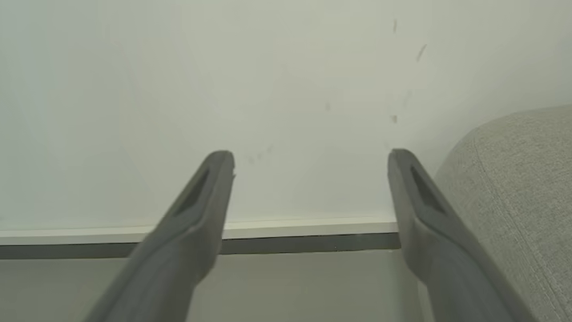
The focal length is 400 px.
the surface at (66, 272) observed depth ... 74.3cm
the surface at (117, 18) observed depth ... 48.7cm
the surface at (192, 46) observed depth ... 49.2cm
